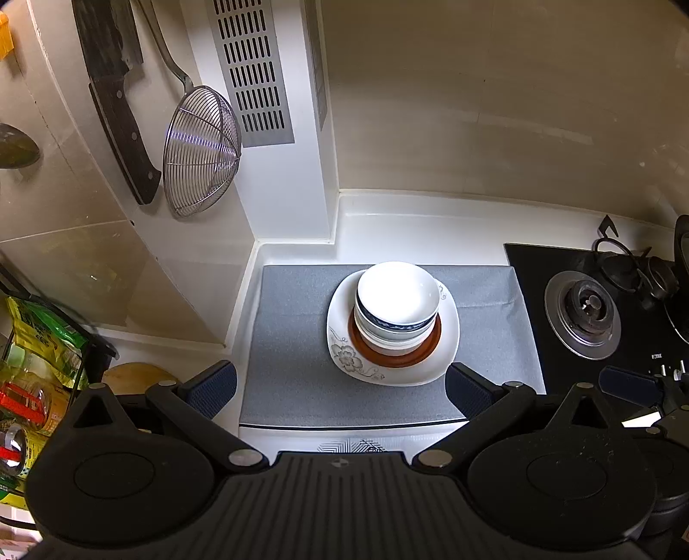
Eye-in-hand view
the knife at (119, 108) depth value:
18.2 centimetres.
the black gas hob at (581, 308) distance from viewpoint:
49.0 centimetres.
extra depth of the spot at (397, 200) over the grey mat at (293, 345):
13.6 centimetres.
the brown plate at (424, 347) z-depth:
47.9 centimetres.
